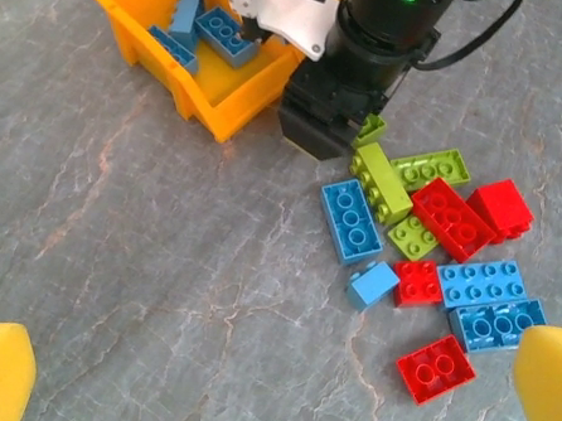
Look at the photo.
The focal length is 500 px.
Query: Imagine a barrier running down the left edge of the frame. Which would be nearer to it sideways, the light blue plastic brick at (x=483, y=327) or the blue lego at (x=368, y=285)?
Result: the blue lego
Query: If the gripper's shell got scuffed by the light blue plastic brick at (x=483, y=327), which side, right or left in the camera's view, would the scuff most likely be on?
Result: right
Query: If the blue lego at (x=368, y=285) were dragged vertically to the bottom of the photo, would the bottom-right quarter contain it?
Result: yes
